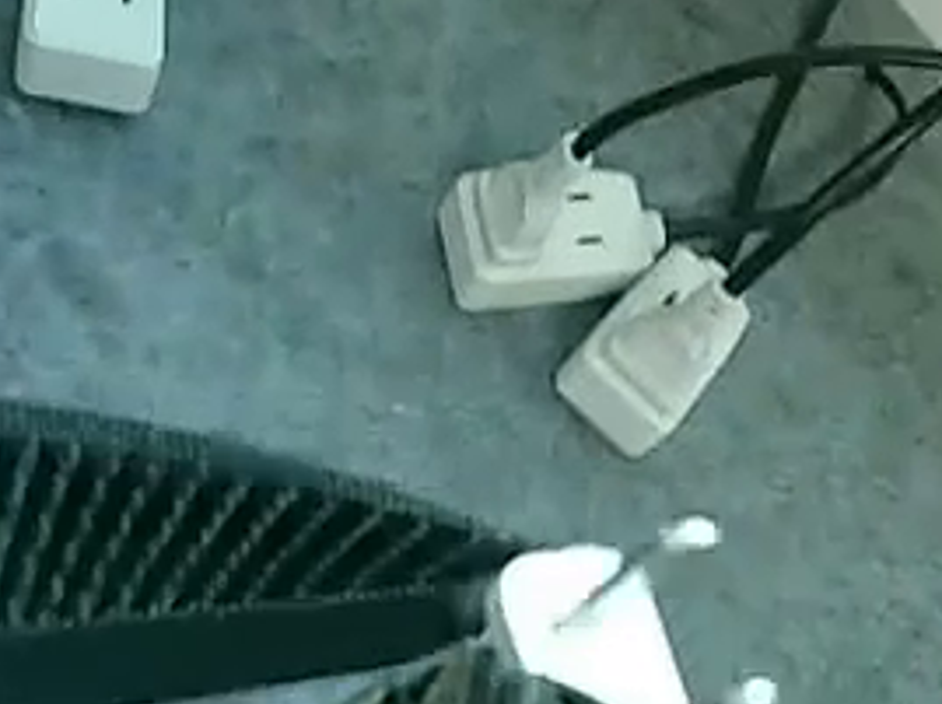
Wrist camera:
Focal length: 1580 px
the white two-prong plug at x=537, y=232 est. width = 4.8 cm
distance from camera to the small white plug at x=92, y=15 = 34.0 cm
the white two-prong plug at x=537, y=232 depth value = 36.9 cm
